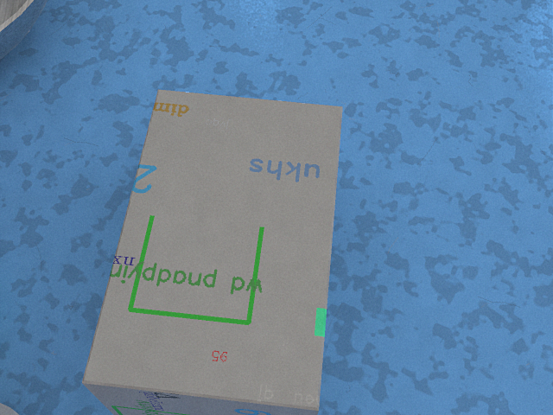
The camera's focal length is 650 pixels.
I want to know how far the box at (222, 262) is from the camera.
The camera is 24cm from the box at (222, 262).

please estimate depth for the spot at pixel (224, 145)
Estimated at 27cm.

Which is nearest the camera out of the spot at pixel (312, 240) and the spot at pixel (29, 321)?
That would be the spot at pixel (312, 240).

